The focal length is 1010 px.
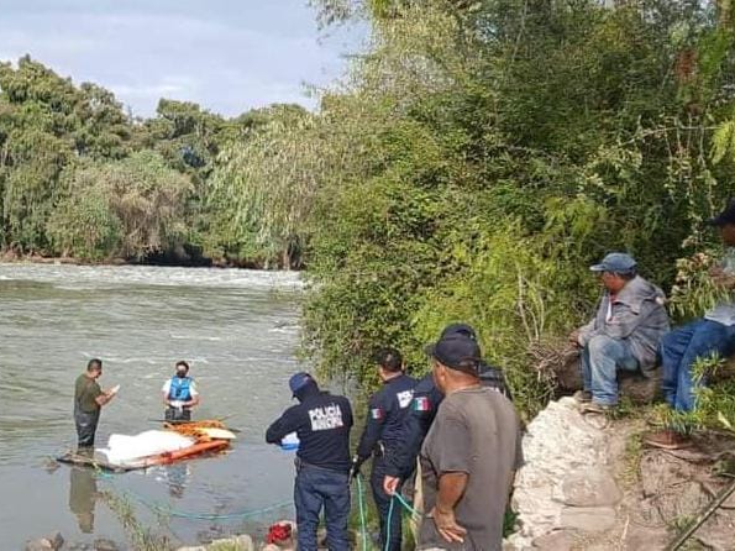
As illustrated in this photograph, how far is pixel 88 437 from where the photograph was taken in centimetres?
1391

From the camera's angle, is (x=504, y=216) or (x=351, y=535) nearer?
(x=351, y=535)

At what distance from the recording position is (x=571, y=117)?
34.9ft

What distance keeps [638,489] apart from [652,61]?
4874 millimetres

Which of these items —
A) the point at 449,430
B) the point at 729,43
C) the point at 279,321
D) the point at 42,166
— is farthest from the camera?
the point at 42,166

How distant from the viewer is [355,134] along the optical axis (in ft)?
47.0

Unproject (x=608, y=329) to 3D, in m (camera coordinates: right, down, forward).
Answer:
(1.72, 0.38, 7.25)

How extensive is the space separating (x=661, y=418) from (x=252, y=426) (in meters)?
11.3

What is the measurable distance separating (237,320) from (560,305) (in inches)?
1036

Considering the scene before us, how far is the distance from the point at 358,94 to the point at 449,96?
3.50 meters

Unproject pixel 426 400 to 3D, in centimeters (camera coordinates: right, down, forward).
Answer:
(38, 81, 658)

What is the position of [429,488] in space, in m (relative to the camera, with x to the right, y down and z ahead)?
(0.29, 1.00, 4.77)

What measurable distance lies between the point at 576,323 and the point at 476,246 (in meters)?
1.68

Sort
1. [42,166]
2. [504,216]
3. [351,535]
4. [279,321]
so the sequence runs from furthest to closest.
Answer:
[42,166], [279,321], [504,216], [351,535]

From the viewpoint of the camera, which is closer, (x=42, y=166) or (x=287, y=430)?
(x=287, y=430)

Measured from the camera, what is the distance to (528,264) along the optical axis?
9.73 m

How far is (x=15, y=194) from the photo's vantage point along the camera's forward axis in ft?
213

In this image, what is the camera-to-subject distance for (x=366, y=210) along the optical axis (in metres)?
11.7

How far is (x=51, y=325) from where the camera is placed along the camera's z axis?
30814mm

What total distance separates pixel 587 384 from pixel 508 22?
5.91 meters

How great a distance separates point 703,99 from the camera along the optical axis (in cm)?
797

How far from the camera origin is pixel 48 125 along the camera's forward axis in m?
67.5

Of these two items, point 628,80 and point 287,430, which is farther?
point 628,80
